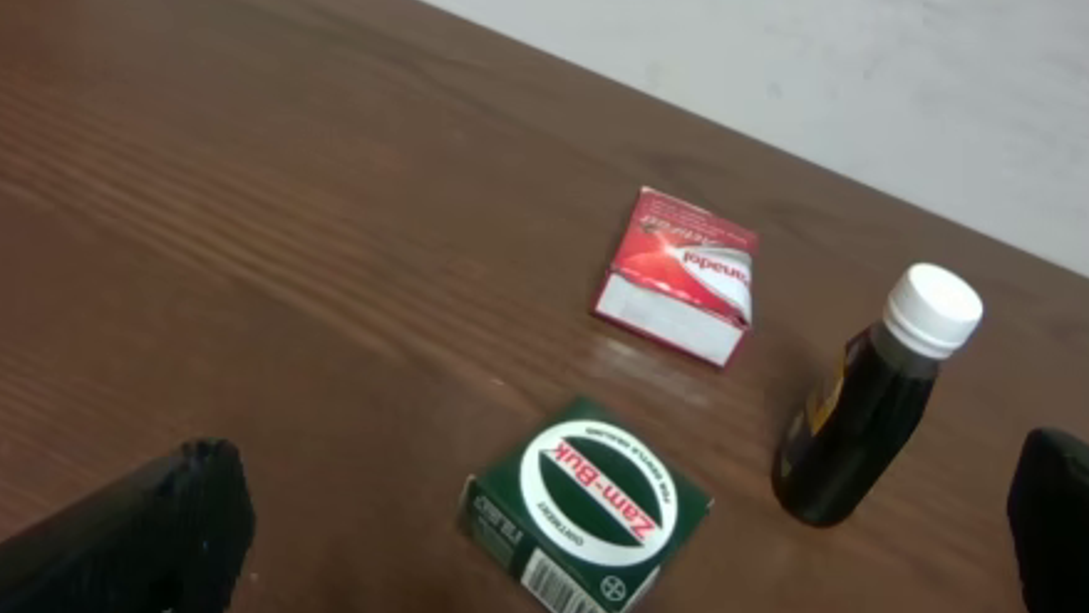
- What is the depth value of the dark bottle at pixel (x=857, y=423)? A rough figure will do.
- It's about 297 mm away.
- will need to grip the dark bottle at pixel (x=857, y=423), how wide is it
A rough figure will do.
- 33 mm or so.
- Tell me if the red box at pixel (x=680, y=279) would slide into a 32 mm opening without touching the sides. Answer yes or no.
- no
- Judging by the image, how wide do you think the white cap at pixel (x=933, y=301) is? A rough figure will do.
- Somewhere near 29 mm.
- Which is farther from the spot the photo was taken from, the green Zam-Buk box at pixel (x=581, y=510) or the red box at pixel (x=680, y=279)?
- The red box, by depth.
